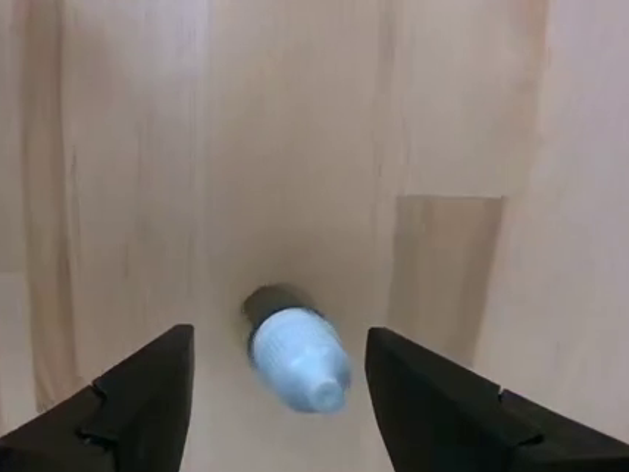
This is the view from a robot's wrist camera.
Measured from the fingertips, the small dark bottle located at [296, 349] is 2.4 cm away.
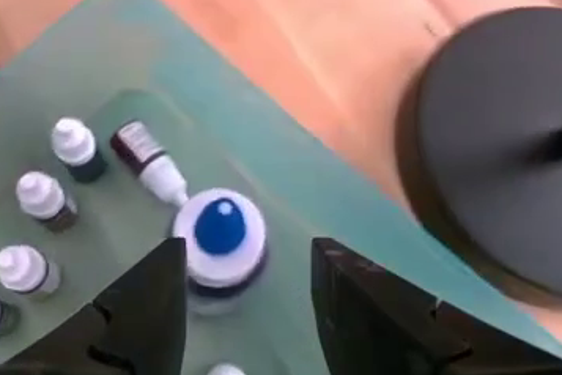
Measured from the fingertips, the black stand located at [559, 155] is 19.9 cm away.
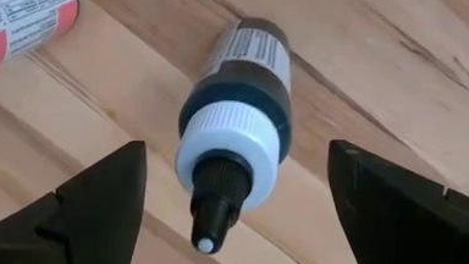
Measured from the fingertips, the dark-topped bottle located at [237, 121] is 1.2 cm away.
